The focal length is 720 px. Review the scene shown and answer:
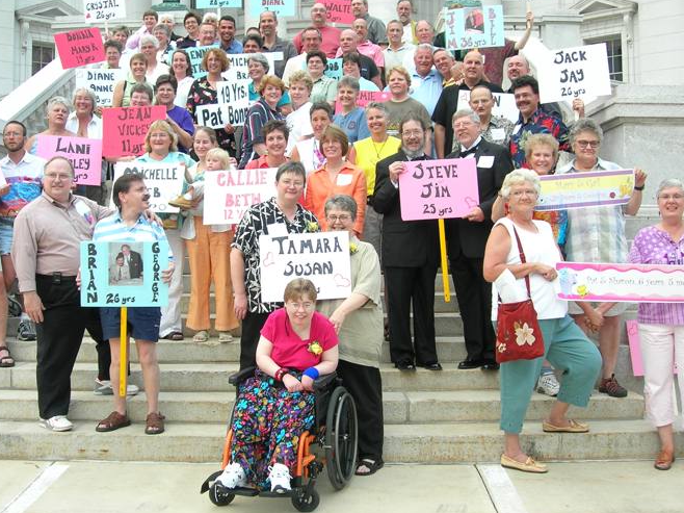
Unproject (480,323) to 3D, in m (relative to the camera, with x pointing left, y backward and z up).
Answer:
(-1.22, -6.41, -0.59)

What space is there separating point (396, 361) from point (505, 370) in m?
1.32

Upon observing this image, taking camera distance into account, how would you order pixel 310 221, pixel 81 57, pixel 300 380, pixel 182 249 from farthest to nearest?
pixel 81 57
pixel 182 249
pixel 310 221
pixel 300 380

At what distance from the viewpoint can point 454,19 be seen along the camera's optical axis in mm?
9911

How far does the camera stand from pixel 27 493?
504 centimetres

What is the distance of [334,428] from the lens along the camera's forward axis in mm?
4805

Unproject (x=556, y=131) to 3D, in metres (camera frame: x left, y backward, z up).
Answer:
(-2.01, -6.79, 1.17)

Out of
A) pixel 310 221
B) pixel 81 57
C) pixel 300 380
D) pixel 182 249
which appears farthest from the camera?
pixel 81 57

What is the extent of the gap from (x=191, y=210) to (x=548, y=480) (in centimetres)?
409

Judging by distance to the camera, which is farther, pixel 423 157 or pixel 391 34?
pixel 391 34

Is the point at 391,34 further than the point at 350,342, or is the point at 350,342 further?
the point at 391,34

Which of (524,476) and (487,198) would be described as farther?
(487,198)

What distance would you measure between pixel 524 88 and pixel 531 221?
189 cm

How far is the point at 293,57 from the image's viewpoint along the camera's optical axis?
34.3 ft

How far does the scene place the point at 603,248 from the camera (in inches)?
240

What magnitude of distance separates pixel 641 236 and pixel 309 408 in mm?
2935

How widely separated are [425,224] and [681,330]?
2216mm

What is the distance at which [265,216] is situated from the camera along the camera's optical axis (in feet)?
18.6

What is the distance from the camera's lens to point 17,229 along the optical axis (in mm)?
5722

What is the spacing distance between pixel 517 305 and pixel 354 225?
65.2 inches

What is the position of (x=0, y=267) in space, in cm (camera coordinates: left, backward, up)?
(322, -679, -11)

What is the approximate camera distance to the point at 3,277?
6.92 meters

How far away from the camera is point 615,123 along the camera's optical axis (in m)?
6.97
